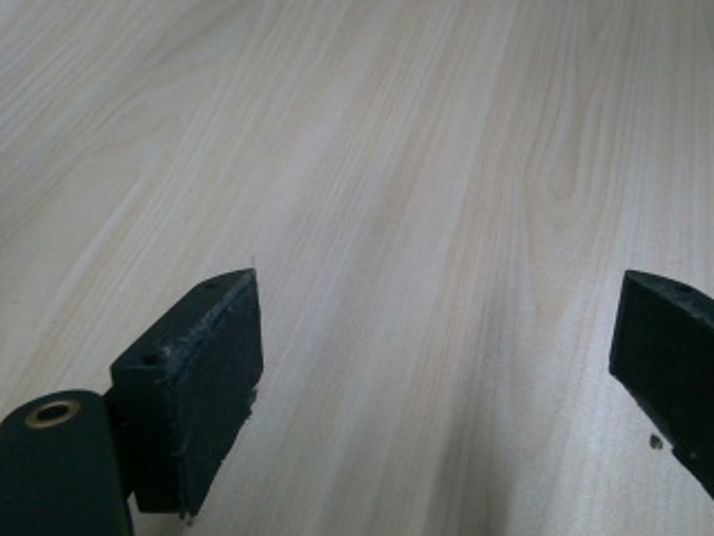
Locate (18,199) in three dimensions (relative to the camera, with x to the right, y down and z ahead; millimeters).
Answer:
(-127, -26, 193)

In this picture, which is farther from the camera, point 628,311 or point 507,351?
point 507,351

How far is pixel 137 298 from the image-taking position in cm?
16.8

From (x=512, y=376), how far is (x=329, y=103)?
13.6 cm

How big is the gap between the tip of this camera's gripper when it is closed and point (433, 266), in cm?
5.5

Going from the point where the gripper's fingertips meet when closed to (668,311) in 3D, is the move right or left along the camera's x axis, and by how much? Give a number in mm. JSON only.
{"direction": "right", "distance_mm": 34}

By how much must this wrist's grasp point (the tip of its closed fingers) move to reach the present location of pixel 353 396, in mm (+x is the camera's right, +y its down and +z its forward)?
(-19, 31, 34)

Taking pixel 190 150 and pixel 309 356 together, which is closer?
pixel 309 356

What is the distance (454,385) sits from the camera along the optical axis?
0.146 metres

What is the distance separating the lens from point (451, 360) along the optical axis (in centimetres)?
15.0

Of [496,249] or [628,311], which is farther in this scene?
[496,249]

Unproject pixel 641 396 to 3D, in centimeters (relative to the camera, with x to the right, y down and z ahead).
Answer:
(5.3, 2.4, 8.5)

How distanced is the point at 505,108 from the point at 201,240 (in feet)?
0.443

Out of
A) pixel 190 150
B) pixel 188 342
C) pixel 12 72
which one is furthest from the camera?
pixel 12 72

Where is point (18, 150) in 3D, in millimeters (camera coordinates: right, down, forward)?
(-136, -47, 206)

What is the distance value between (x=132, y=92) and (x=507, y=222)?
0.171 m

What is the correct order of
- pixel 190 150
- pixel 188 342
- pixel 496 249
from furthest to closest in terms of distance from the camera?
pixel 190 150, pixel 496 249, pixel 188 342

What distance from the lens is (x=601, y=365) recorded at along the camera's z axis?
5.72 inches

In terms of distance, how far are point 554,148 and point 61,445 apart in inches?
7.37

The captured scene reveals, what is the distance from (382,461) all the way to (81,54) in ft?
0.748

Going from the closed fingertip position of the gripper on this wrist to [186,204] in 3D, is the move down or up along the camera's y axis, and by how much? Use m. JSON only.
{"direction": "up", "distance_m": 0.031}

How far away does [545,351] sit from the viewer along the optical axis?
14.9 centimetres

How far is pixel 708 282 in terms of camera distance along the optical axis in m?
0.157

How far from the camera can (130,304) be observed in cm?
16.7

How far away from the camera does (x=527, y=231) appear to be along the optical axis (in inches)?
6.75

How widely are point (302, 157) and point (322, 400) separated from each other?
98 millimetres

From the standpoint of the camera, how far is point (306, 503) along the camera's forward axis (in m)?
0.133
